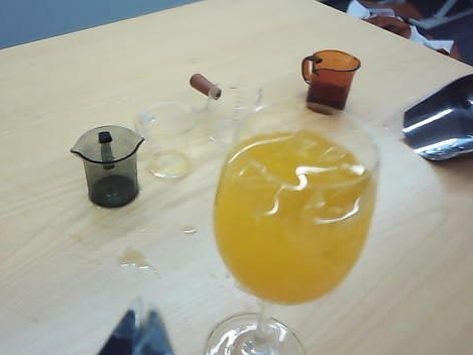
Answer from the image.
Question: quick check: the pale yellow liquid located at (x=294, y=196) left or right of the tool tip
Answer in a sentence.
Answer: In the photo, the pale yellow liquid located at (x=294, y=196) is found to the right of the gripper.

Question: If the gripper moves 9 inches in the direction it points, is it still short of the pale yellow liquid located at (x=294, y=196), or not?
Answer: nope

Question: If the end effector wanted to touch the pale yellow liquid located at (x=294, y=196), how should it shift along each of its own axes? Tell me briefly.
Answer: Shift 2.3 inches right, 1.6 inches down and 4.2 inches forward.

